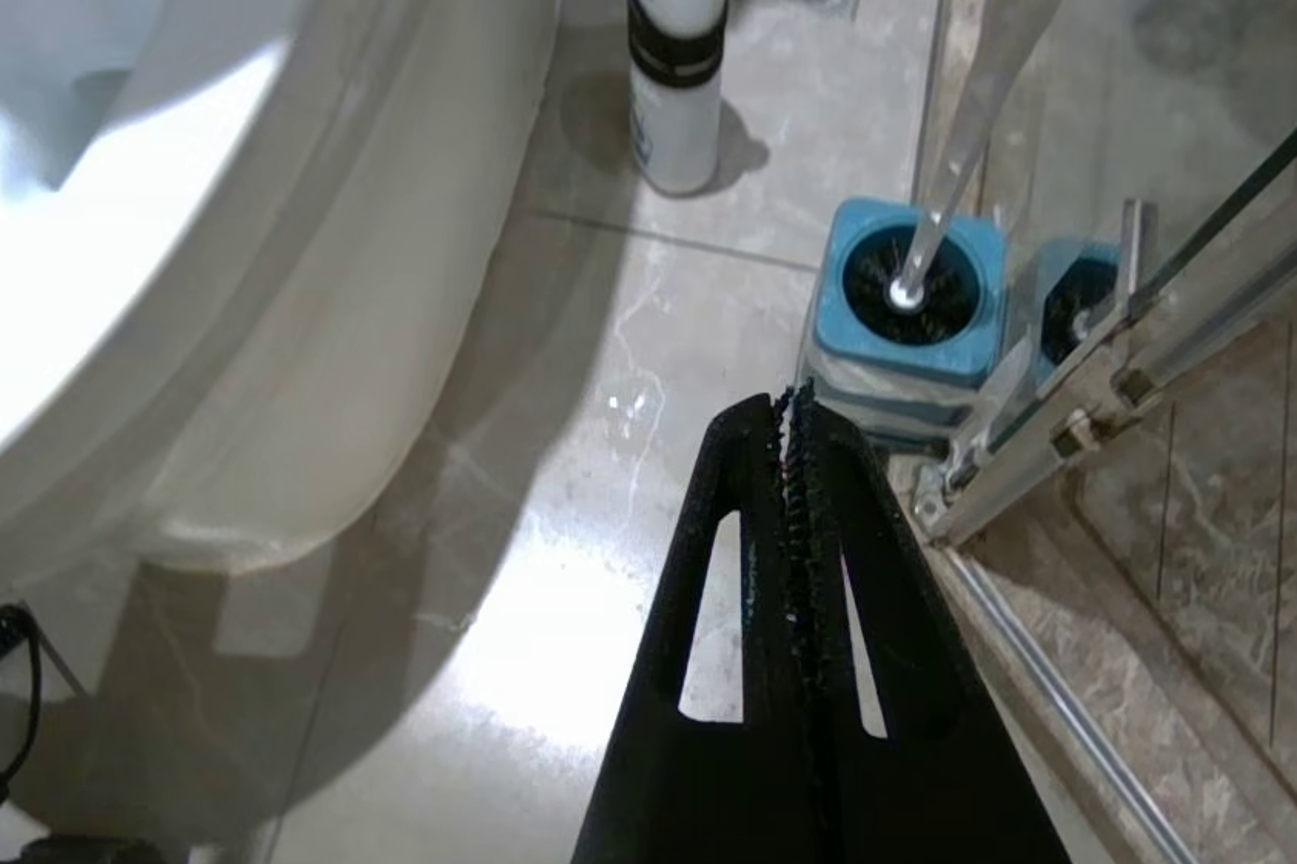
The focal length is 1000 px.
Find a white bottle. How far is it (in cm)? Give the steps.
Location: (681, 148)
Endpoints: (632, 58), (721, 58)
Size in pixels = 721 - 632 = 89 px
Actual size: about 5.4 cm
Distance = focal length * actual size / size in pixels = 1000 * 5.4 / 89 = 60.7 cm
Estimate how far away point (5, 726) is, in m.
0.621
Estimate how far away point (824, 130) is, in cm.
76.0
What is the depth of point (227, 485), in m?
0.531
